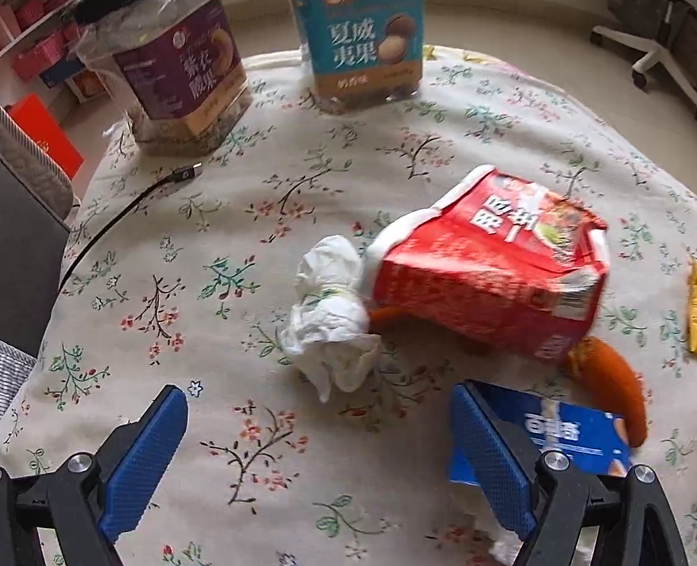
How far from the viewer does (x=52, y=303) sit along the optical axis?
0.845ft

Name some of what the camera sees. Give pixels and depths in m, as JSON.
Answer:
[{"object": "blue packet", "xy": [561, 431], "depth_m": 0.123}, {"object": "worktop", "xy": [222, 236], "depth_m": 0.216}, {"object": "red carton", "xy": [486, 270], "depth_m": 0.108}, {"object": "crumpled tissue", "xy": [331, 325], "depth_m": 0.143}]

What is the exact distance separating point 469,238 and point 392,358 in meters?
0.071

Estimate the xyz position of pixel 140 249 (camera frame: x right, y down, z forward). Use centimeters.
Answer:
(-14.5, -2.5, 21.8)

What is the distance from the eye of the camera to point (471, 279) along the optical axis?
0.354 ft

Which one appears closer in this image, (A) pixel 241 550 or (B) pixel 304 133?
(A) pixel 241 550

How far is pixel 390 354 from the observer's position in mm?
171

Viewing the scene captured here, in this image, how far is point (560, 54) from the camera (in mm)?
836

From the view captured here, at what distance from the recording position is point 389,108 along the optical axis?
26.0 centimetres

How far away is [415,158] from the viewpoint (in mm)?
229

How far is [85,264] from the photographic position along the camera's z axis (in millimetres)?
215

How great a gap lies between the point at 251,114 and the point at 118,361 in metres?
0.224

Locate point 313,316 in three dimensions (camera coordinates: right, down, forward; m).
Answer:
(-0.015, 0.014, 0.147)

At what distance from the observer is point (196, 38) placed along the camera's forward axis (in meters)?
0.190

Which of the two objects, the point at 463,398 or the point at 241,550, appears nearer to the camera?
the point at 463,398

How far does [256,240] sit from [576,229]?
7.17 inches

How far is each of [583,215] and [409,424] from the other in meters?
0.139

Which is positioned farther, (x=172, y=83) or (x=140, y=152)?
(x=140, y=152)
